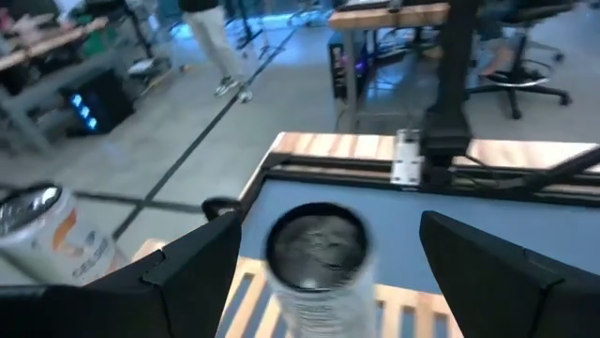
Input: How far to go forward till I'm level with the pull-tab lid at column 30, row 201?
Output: 11.1 centimeters
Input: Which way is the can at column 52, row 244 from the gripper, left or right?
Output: left
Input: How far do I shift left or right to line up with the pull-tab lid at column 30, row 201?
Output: 21.9 centimeters to the left
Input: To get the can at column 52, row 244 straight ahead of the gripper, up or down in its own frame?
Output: down
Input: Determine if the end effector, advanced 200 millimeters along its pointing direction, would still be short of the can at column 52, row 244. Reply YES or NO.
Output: NO
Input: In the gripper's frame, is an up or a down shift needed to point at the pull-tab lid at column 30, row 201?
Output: down
